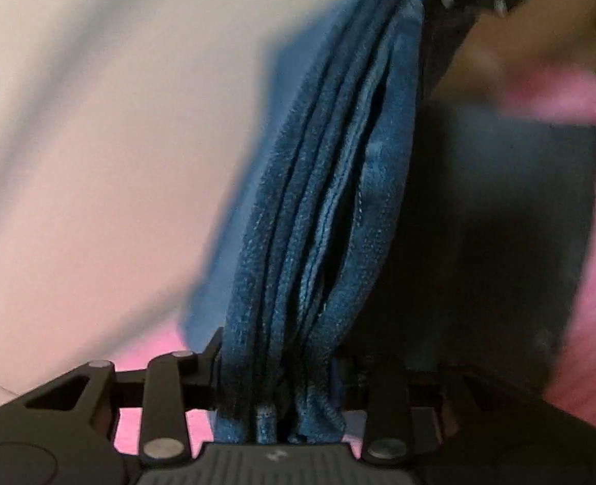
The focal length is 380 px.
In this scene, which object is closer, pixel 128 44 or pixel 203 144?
pixel 128 44

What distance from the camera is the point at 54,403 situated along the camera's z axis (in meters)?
0.075

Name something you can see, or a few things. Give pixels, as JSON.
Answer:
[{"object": "blue denim garment", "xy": [335, 186]}]

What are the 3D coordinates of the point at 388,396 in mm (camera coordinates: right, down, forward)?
(21, 35, 83)

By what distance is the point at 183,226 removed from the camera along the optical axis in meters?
0.448

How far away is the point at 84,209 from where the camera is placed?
409 millimetres

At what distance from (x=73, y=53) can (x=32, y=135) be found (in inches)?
4.27

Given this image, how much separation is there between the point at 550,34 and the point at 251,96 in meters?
0.347

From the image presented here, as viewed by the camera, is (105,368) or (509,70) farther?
(509,70)

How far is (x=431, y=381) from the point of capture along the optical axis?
0.301 feet

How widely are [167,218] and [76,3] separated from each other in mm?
265

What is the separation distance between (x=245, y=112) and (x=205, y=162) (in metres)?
0.070

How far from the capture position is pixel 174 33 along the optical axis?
0.305m

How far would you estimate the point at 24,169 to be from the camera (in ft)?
1.177

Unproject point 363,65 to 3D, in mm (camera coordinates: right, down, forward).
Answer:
(19, -50, 101)

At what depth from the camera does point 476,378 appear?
0.087m

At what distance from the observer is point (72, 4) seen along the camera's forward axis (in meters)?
0.260

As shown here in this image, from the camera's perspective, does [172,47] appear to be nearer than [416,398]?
No
